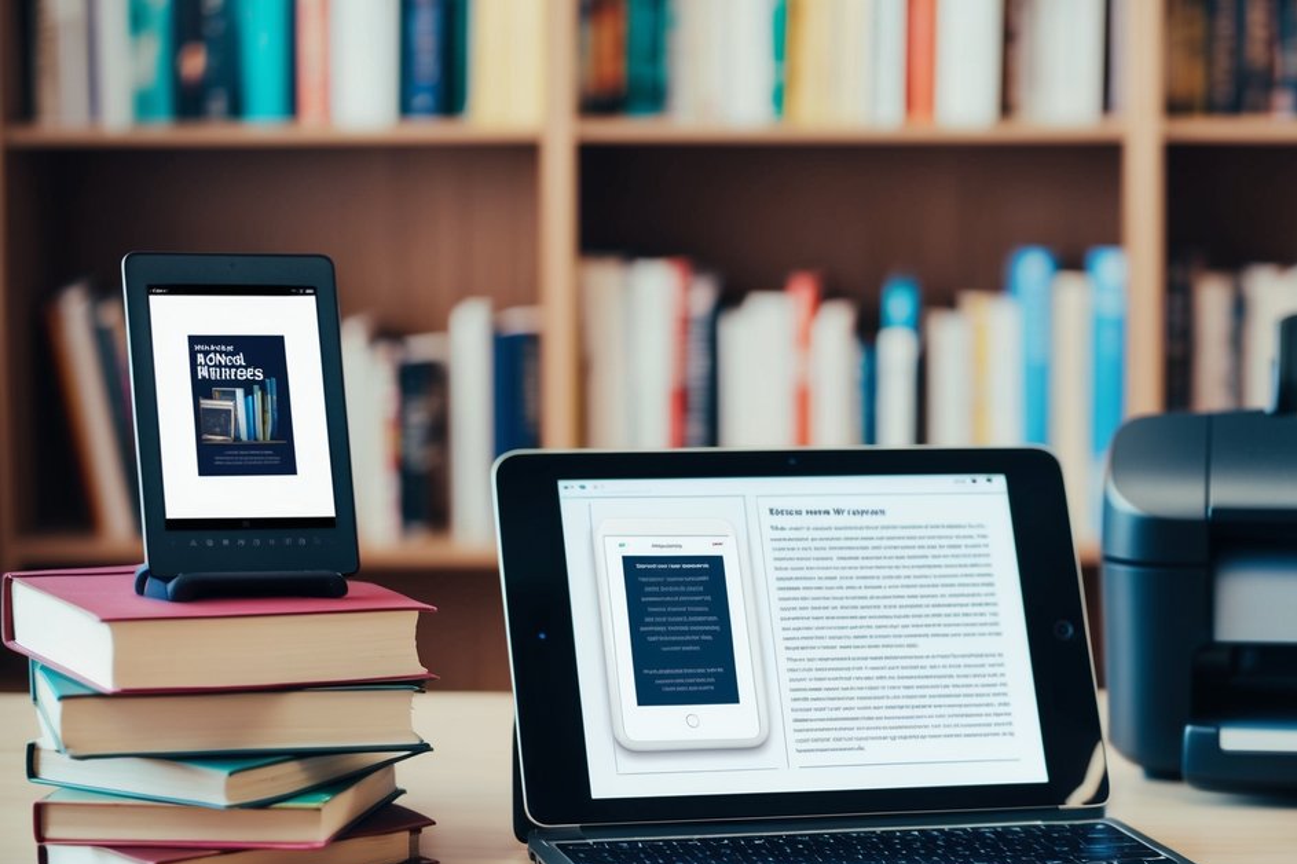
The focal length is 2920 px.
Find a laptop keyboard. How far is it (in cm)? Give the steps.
Position in the image: (860, 856)
Edges: (574, 861), (1157, 850)
Span in the image = sqrt((1157 - 574)^2 + (861 - 850)^2) = 583 px
True span: about 22.9 cm
Distance = focal length * true span / span in the image = 2920 * 22.9 / 583 = 114.7 cm
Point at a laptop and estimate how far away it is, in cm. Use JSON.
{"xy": [814, 696], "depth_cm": 121.6}
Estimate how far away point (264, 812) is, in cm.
111.8
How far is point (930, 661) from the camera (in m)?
1.234
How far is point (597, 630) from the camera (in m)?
1.203
